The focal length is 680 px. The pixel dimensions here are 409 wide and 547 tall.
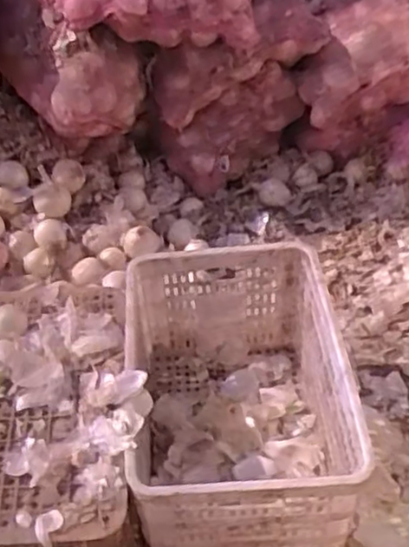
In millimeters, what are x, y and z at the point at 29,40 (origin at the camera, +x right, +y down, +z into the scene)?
(-411, -539, 1604)

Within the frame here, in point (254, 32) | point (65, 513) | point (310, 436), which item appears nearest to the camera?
point (65, 513)

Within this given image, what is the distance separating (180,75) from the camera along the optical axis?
1693mm

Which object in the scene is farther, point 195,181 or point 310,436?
point 195,181

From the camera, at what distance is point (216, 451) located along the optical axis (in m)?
1.26

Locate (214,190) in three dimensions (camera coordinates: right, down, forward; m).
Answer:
(0.022, -0.221, 1.902)

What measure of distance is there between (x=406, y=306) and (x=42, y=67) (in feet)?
3.33

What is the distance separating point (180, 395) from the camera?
4.630ft

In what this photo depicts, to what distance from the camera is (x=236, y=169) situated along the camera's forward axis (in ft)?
6.14

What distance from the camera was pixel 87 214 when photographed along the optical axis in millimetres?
1651

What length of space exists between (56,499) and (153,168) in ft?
3.60

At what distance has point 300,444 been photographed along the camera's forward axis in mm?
1241

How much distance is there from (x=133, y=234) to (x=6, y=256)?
30.4 centimetres

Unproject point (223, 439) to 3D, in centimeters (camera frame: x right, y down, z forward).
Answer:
(3.4, 31.7, 127.8)

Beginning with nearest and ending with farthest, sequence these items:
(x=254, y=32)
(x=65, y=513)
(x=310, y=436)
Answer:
(x=65, y=513) → (x=310, y=436) → (x=254, y=32)

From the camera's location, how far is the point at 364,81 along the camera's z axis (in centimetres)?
183.3

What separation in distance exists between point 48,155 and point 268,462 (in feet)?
3.01

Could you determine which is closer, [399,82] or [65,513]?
[65,513]

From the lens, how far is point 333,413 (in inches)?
46.73

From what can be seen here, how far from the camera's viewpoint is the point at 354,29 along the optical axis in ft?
5.98

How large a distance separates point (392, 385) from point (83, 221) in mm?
783

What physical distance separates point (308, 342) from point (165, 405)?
1.021ft

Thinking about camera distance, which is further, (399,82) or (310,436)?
(399,82)
